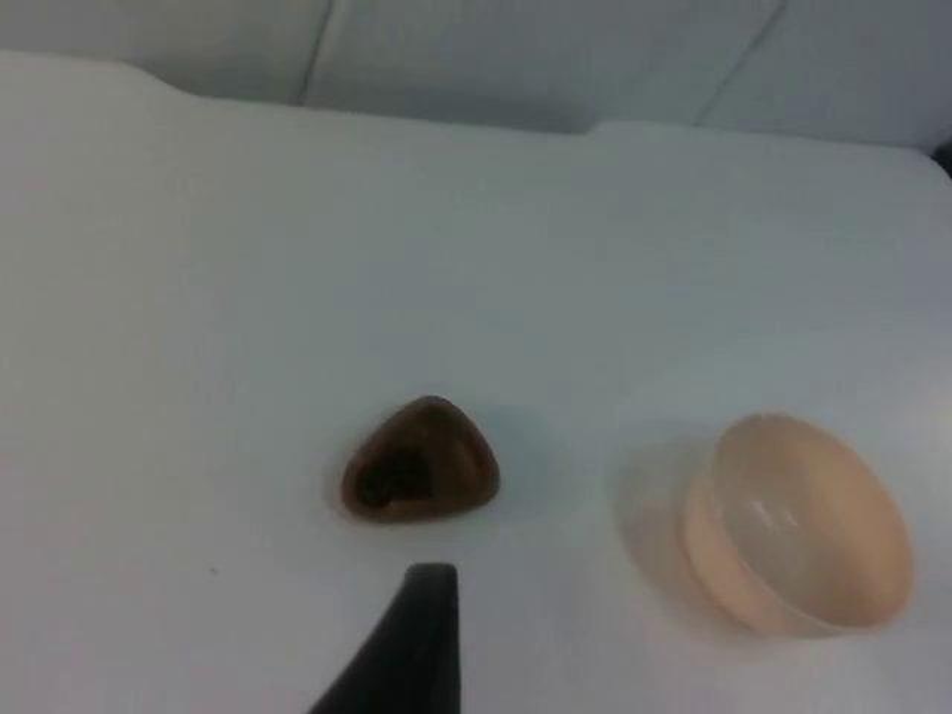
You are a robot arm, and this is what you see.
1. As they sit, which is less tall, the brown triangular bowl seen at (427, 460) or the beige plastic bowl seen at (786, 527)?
brown triangular bowl
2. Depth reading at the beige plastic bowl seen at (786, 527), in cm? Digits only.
61
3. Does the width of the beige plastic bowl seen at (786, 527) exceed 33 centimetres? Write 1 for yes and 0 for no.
0
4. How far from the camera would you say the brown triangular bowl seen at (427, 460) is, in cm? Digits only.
52
